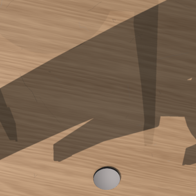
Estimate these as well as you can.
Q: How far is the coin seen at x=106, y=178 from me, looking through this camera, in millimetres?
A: About 184mm
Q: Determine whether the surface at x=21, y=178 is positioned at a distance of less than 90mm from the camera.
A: Nope
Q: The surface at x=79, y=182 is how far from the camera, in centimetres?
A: About 18.7cm
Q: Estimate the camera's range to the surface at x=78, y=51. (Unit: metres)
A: About 0.149m
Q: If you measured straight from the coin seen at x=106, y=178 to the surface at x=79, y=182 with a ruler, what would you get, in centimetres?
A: About 2.4cm
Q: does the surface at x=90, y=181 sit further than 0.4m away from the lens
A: Nope
